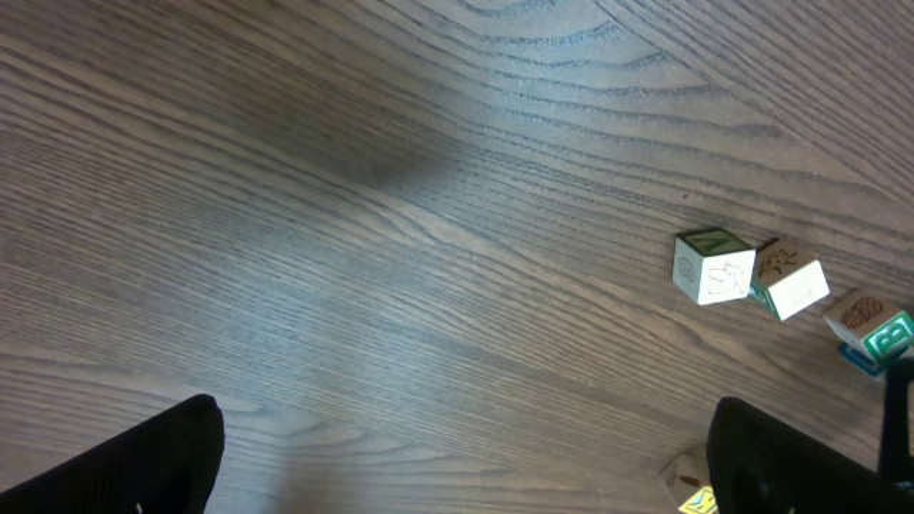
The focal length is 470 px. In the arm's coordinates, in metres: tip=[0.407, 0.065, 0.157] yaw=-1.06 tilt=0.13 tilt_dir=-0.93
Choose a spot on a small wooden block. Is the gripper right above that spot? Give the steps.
Small wooden block: at (867, 321)
Where the gripper would land: (419, 190)
Error right in the image ≈ 0.278 m
Error up in the image ≈ -0.086 m
Image right, in the arm's axes = (cos(yaw), sin(yaw)) = (cos(-1.06), sin(-1.06)) = (0.489, -0.872)
Image up, in the arm's axes = (-sin(yaw), cos(yaw)) = (0.872, 0.489)
Move = error right × image right + error up × image up = 0.278 × (0.489, -0.872) + (-0.086) × (0.872, 0.489) = (0.061, -0.284) m
Target = tip + move = (0.407, 0.065) + (0.061, -0.284) = (0.468, -0.219) m
Length of the move = √(0.061² + (-0.284)²) = 0.290 m
Lined up (within 0.02 m)? 0.290 ≥ 0.02, so no
